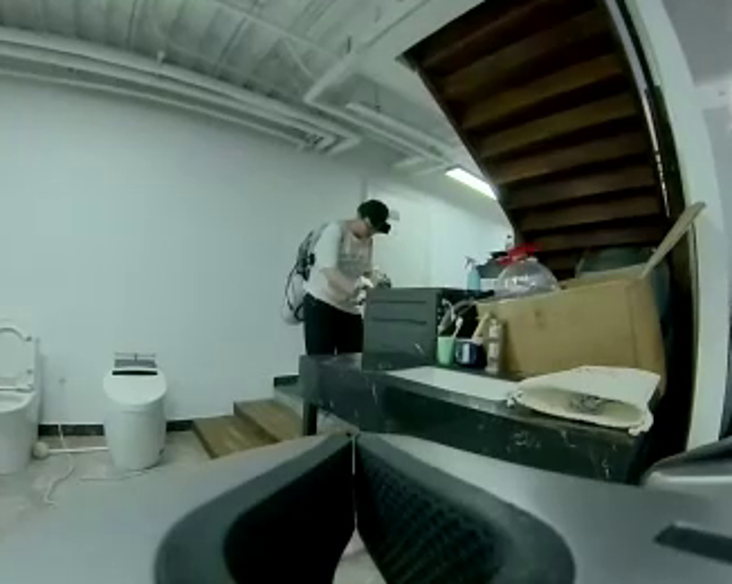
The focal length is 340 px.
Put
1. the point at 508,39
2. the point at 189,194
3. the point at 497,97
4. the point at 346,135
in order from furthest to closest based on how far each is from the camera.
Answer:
the point at 346,135 > the point at 189,194 > the point at 497,97 > the point at 508,39

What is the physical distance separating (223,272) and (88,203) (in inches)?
44.55

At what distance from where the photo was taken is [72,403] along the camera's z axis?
181.8 cm

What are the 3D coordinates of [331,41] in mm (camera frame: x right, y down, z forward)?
(-240, -1818, 2091)

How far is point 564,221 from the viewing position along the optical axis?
2652 mm

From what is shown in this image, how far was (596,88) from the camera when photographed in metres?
1.691

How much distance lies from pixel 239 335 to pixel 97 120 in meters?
2.004

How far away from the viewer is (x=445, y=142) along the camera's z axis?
10.678 ft

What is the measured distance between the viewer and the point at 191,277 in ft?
7.895

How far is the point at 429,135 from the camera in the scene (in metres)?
3.063

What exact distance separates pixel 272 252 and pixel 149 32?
6.592ft

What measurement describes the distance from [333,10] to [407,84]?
2.476 feet

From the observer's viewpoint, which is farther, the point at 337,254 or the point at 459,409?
the point at 337,254

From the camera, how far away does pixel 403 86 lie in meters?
2.281

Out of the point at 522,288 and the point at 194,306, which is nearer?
the point at 522,288

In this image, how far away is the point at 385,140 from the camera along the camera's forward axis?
3.187 m

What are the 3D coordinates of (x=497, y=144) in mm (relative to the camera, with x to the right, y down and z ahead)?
(1023, -1124, 2395)

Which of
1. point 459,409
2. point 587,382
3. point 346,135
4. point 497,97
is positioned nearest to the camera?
point 587,382

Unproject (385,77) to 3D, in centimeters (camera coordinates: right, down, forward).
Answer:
(14.9, -154.3, 217.6)

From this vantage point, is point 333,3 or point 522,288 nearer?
point 522,288

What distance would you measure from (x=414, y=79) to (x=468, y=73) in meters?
0.395

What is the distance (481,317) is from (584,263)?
3.726 ft

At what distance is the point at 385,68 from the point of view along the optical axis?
2072 mm
